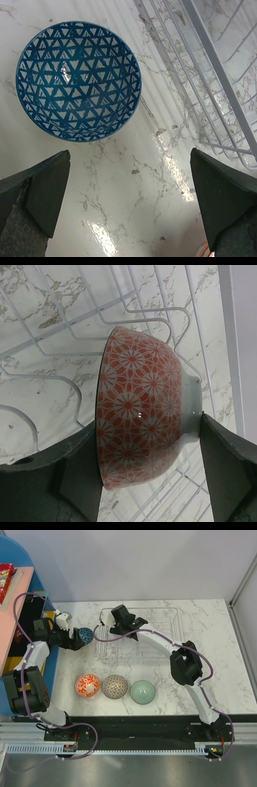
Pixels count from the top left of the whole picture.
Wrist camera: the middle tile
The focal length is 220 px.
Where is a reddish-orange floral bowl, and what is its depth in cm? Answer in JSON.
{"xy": [138, 404], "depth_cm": 11.0}
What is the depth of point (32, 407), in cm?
20.0
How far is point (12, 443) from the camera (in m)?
0.20
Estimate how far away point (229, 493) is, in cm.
8.6
